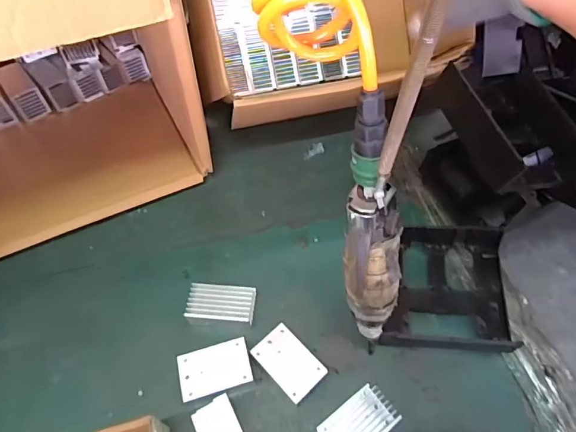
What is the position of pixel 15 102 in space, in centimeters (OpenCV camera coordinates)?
(-35.1, -14.6, 58.3)

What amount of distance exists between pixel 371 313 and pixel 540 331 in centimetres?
22.4

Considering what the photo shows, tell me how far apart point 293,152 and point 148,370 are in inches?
12.14

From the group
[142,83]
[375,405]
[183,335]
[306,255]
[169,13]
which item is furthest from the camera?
[142,83]

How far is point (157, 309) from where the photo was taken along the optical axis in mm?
477

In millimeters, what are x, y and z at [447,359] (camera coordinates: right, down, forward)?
(167, 149, 444)

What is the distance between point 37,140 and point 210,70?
0.868 ft

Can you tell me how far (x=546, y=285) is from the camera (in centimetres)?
48.6

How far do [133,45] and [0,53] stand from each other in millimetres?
343

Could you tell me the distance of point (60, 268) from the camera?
505 mm

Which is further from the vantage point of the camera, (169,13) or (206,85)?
(206,85)

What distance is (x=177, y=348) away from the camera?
1.491ft

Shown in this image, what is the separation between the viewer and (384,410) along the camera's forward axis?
0.41 meters

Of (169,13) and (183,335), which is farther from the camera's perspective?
(183,335)

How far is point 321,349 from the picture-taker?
45.1 cm

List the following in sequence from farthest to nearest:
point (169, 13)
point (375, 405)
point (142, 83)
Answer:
point (142, 83) → point (375, 405) → point (169, 13)

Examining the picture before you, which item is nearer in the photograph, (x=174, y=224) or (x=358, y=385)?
(x=358, y=385)

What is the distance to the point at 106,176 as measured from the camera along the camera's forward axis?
1.877 feet

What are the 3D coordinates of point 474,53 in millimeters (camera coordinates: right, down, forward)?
(221, -192, 500)

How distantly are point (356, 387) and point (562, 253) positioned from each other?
0.31 metres

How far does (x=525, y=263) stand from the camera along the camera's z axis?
498 mm

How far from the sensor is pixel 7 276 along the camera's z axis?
0.49 meters

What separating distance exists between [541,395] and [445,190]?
254 mm
